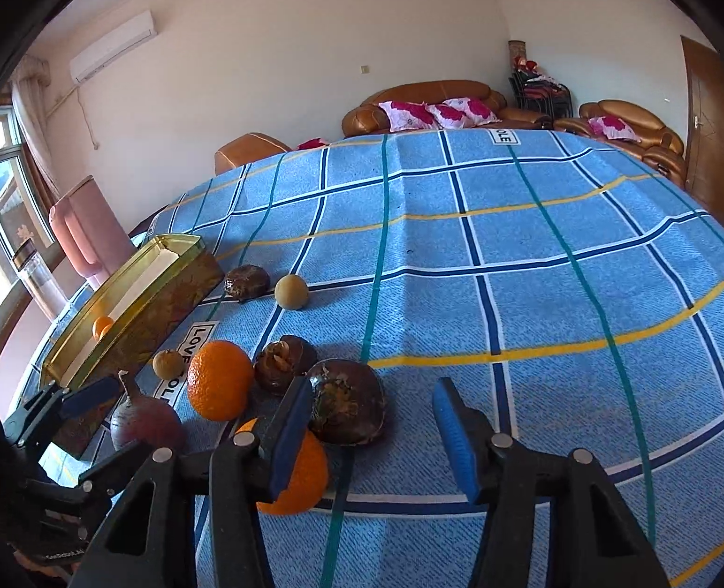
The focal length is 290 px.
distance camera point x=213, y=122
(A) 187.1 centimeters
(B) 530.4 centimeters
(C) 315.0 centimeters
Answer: (A) 187.1 centimeters
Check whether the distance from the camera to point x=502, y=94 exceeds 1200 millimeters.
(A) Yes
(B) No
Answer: (A) Yes
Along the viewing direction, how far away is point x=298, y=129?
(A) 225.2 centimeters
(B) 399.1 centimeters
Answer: (A) 225.2 centimeters
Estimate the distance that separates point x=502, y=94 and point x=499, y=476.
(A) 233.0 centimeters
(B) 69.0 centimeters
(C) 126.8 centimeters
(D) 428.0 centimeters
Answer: (D) 428.0 centimeters
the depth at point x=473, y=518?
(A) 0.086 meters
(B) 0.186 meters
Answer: (A) 0.086 meters
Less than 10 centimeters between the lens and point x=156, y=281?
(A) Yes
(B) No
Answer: (B) No
